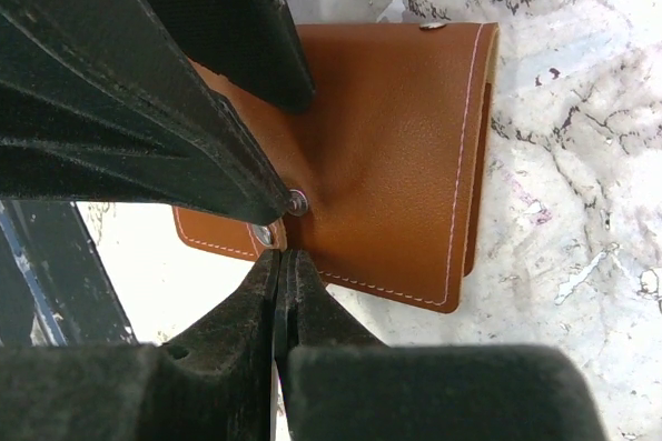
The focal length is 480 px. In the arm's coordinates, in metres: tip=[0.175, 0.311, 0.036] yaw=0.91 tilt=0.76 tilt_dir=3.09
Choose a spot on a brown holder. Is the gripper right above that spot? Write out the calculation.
Brown holder: at (377, 153)
Where the gripper would land: (320, 234)
Error right in the image ≈ 0.026 m
Error up in the image ≈ 0.034 m
Image right, in the arm's axes = (cos(yaw), sin(yaw)) = (cos(0.91), sin(0.91)) = (0.614, 0.790)
Image up, in the arm's axes = (-sin(yaw), cos(yaw)) = (-0.790, 0.614)
Move = error right × image right + error up × image up = 0.026 × (0.614, 0.790) + 0.034 × (-0.790, 0.614) = (-0.011, 0.041) m
Target = tip + move = (0.175, 0.311) + (-0.011, 0.041) = (0.164, 0.352) m
Length of the move = √((-0.011)² + 0.041²) = 0.042 m
Lined up (within 0.02 m)? 0.042 ≥ 0.02, so no
